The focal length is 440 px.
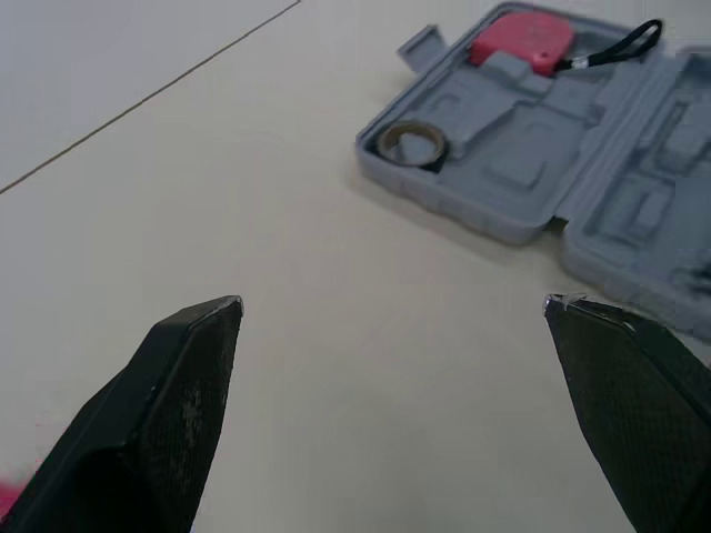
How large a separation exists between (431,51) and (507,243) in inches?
5.98

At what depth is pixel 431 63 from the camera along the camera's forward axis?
0.972 feet

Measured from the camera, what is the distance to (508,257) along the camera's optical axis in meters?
0.23

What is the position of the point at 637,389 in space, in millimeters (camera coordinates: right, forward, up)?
(45, 69, -20)

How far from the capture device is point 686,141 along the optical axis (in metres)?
0.24

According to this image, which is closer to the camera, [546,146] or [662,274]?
[662,274]

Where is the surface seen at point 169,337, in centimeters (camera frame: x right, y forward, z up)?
(-3.0, 7.1, -1.2)

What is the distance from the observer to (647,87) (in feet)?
0.87

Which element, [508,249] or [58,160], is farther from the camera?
[58,160]

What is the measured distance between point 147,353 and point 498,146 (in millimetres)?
248

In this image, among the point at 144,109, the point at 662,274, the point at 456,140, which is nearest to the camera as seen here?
the point at 662,274

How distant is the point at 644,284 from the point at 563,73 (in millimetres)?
179

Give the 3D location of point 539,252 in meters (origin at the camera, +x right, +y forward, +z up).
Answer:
(0.096, 0.228, 0.007)

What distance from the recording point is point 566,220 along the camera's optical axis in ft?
0.70

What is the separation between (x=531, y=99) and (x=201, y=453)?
29.3 cm

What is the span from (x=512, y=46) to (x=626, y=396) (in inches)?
11.53

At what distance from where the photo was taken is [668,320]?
0.19 metres

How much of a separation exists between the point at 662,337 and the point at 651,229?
0.18 metres

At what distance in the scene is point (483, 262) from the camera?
0.23m

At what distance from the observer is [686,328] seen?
0.19 meters

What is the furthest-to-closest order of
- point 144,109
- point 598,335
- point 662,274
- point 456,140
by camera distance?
point 144,109 > point 456,140 > point 662,274 > point 598,335

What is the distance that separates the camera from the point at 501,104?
0.917 ft
